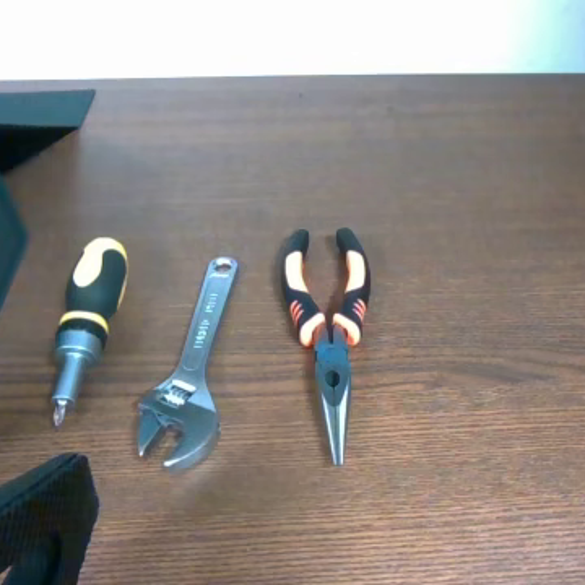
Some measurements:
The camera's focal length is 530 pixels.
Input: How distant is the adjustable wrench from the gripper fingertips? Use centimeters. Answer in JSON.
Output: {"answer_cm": 18.5}
